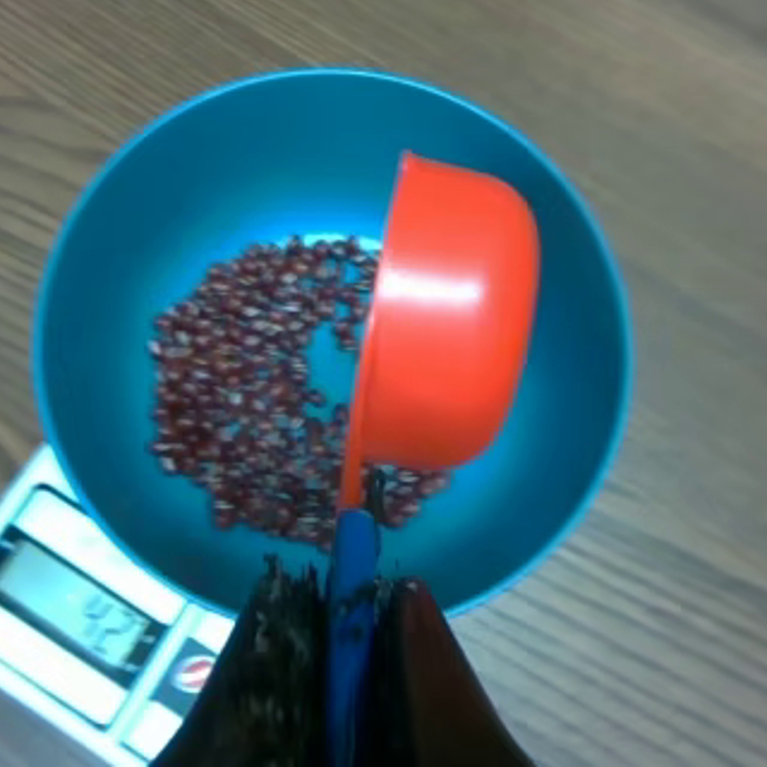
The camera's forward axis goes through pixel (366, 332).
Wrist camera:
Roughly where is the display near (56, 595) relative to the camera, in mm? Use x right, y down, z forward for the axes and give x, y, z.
(-106, 90, 264)
